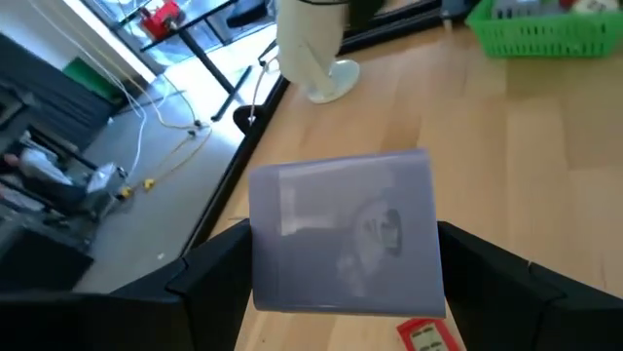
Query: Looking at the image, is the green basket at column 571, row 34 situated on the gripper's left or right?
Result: right
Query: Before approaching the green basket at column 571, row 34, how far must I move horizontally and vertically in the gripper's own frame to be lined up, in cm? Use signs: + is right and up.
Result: 25.7, 8.5
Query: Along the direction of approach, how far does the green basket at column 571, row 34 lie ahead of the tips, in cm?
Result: 26.1
